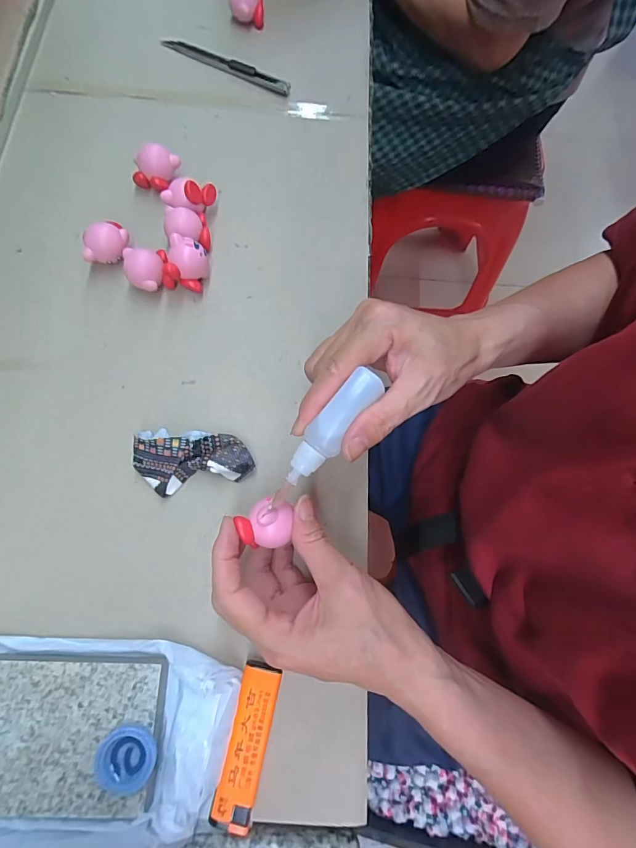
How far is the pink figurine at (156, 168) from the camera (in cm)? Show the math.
Edge pixels: (157, 143), (157, 193)
Actual size ~ 4.2 cm
Size in pixels = 193 - 143 = 50 px
Focal length ~ 420 px
Depth = focal length * actual size / size in pixels = 420 * 4.2 / 50 = 35.3 cm
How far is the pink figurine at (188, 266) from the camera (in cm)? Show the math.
Edge pixels: (188, 237), (188, 289)
Actual size ~ 4.0 cm
Size in pixels = 289 - 237 = 52 px
Depth = focal length * actual size / size in pixels = 420 * 4.0 / 52 = 32.3 cm
